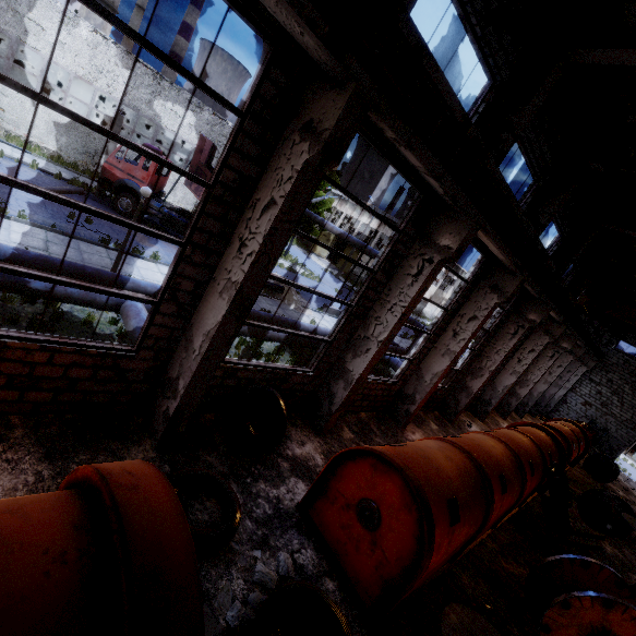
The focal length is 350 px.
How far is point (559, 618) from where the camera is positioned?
21.6 ft

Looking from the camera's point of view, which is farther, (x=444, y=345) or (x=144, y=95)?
(x=144, y=95)

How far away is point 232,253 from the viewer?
5.60m

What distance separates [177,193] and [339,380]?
24.4 metres

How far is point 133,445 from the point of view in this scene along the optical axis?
5924 millimetres

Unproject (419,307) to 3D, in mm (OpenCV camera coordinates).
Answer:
(16248, -1704, 56408)

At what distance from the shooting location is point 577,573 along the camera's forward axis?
285 inches

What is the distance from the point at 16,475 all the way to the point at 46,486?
39cm

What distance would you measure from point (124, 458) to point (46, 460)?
108cm

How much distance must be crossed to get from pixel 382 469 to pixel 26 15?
27.9 metres

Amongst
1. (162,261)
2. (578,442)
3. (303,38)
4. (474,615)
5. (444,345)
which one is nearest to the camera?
(303,38)

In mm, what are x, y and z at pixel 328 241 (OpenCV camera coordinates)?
(1732, -11910, 54775)

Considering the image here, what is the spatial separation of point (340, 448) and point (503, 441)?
15.1ft

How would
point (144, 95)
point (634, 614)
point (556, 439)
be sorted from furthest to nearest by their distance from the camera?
point (144, 95), point (556, 439), point (634, 614)

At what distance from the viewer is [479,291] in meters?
11.8

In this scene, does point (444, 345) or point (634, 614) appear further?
point (444, 345)

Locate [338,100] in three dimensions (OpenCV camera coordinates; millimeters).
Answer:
(273, -2839, 4597)

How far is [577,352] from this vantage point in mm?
24401

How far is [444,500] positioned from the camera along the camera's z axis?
5804 mm

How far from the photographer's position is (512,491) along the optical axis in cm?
862

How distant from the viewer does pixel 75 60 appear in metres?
20.2

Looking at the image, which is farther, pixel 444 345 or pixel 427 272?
pixel 444 345

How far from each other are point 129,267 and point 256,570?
39.0 feet
